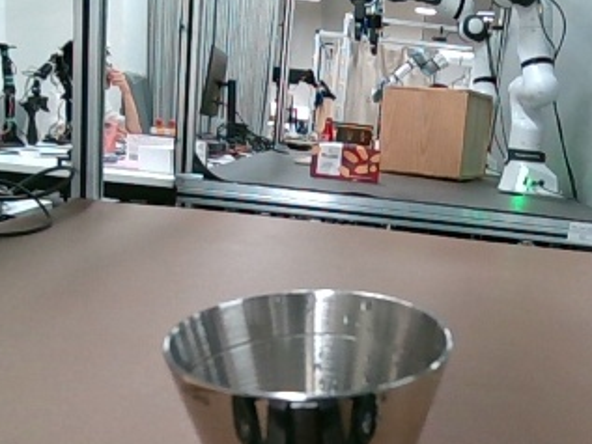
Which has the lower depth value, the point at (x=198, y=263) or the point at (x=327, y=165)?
the point at (x=198, y=263)

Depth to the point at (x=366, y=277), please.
32.5 inches

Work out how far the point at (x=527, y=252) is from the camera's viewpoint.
44.9 inches

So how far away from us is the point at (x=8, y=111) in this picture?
96.2 inches

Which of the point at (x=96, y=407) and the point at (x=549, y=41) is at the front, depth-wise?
the point at (x=96, y=407)

